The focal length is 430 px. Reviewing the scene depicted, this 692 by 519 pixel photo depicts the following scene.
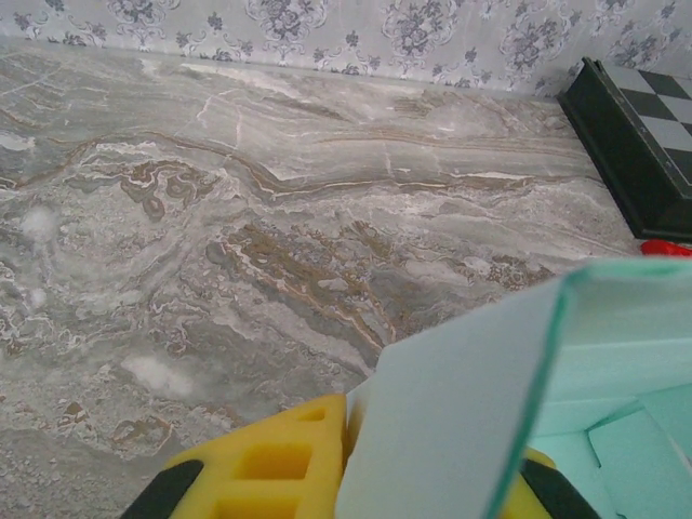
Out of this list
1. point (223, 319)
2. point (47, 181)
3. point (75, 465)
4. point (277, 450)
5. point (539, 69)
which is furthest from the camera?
point (539, 69)

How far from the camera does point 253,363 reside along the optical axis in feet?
0.657

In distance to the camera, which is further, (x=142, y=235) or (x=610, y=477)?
(x=142, y=235)

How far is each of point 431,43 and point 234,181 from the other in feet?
0.784

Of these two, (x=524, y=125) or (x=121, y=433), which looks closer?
(x=121, y=433)

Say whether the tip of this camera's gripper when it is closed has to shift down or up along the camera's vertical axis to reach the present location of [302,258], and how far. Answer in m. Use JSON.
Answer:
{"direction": "up", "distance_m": 0.036}

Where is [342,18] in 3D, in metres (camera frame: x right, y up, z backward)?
(-0.008, 0.203, -0.355)

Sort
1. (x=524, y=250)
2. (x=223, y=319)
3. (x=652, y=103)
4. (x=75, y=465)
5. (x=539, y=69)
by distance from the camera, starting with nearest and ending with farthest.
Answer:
(x=75, y=465) < (x=223, y=319) < (x=524, y=250) < (x=652, y=103) < (x=539, y=69)

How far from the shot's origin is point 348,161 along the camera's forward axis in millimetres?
298

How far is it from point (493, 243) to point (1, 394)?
0.878 ft

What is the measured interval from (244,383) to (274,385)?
0.013 m

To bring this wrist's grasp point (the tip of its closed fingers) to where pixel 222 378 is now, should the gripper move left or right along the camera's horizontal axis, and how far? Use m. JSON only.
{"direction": "left", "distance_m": 0.060}

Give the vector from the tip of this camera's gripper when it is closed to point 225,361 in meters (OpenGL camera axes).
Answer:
(-0.060, -0.012, -0.105)

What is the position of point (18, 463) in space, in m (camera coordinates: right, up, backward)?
(-0.126, -0.077, -0.160)

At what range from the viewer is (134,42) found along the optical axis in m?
0.348

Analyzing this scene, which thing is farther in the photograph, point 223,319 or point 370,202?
point 370,202

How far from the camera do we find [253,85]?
0.328 metres

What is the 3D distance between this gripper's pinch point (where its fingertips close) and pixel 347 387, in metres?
0.113

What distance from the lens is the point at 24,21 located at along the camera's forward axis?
12.57 inches

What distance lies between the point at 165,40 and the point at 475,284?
1.039 feet

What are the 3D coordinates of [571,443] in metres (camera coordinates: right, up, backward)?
(0.099, -0.083, -0.189)

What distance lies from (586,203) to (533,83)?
6.75 inches

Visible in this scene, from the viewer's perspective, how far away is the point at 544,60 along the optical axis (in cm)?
41.0

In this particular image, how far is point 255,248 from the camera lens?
239 millimetres

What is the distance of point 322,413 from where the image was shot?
0.262ft

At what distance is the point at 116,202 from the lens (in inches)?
9.40

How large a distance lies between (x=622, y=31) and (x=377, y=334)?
39.3 centimetres
